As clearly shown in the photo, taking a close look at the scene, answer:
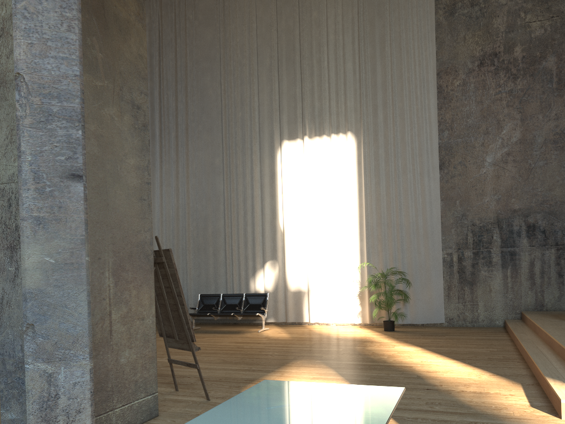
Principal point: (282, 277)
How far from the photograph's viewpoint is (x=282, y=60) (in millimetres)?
11559

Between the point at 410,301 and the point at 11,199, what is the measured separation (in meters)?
8.66

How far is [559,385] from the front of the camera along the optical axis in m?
4.45

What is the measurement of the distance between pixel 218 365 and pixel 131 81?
3.97 m

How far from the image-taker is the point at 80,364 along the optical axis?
2.58m

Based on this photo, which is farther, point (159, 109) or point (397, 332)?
point (159, 109)

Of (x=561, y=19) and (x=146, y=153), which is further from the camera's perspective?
(x=561, y=19)

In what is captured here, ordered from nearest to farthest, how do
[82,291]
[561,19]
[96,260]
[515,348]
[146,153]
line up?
1. [82,291]
2. [96,260]
3. [146,153]
4. [515,348]
5. [561,19]

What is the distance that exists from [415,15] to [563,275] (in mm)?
6324

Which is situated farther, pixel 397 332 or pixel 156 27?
pixel 156 27

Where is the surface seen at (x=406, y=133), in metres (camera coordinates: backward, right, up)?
(-10.58, 2.71, 3.15)

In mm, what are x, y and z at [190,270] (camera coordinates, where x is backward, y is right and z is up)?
(-12600, -2401, 191)

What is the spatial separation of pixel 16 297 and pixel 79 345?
1305mm

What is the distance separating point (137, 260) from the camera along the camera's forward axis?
4190 mm

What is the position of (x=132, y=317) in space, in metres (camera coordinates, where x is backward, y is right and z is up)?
(-4.10, -1.27, -0.33)

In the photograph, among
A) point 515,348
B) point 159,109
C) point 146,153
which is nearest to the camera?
point 146,153

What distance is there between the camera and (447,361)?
21.7ft

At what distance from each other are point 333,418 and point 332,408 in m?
0.19

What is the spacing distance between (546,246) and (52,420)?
989cm

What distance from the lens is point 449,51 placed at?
34.1 ft

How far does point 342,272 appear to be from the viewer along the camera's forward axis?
11.2m

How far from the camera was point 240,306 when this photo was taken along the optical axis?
11.2 m

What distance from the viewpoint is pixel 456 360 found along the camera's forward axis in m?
6.63
